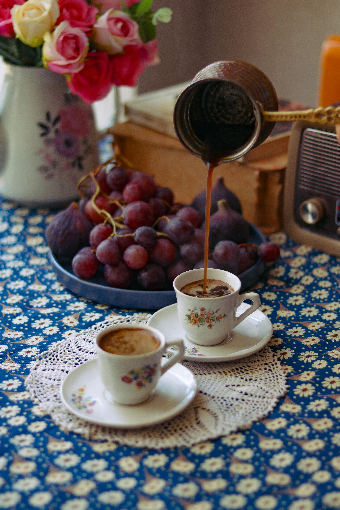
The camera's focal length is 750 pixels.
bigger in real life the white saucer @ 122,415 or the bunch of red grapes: the bunch of red grapes
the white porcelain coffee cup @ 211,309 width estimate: 71 millimeters
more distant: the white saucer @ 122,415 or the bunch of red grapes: the bunch of red grapes
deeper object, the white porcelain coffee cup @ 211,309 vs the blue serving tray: the blue serving tray
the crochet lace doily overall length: 221 millimeters
